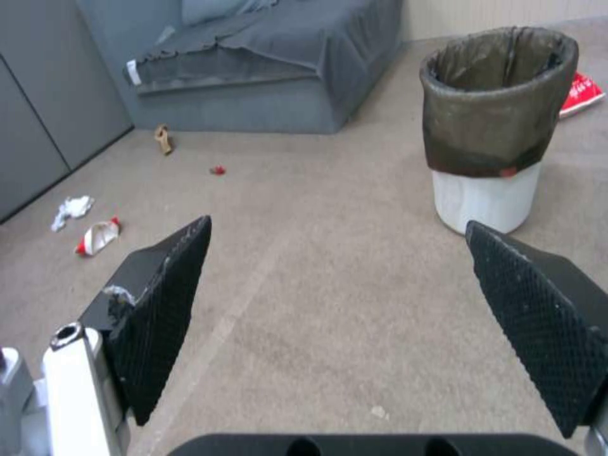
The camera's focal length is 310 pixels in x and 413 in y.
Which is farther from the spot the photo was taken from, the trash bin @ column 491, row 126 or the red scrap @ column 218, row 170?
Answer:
The red scrap
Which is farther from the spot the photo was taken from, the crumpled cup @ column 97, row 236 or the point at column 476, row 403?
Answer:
The crumpled cup @ column 97, row 236
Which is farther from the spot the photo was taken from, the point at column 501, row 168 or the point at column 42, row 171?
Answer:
The point at column 42, row 171
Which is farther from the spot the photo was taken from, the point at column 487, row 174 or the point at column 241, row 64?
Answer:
The point at column 241, row 64
